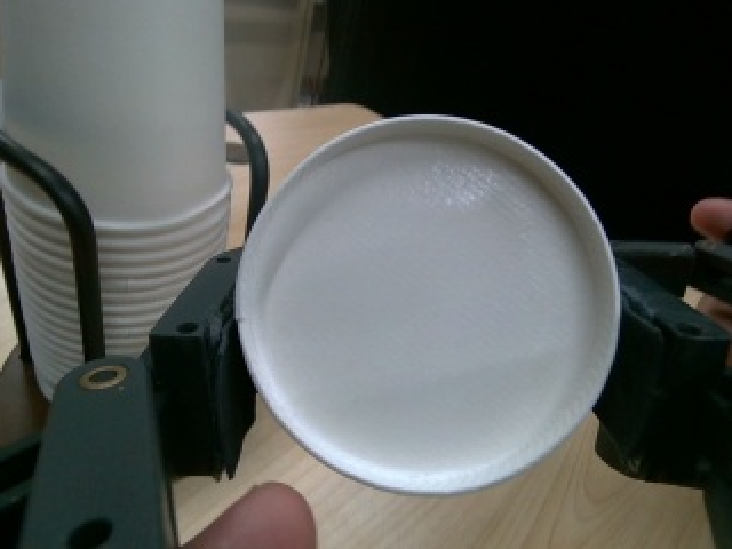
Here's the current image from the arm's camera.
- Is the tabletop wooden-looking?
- Yes, the tabletop has a light wood look.
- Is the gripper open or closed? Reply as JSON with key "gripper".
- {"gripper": "closed"}
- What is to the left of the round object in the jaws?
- A stack of white paper cups in a dark wire holder is to its left.
- Grasp planning: width of the white paper cup located at 426,300?
- 2.3 in
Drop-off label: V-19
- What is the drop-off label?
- The drop-off label is V-19.
- Range to the white paper cup located at 426,300?
- 3.2 in
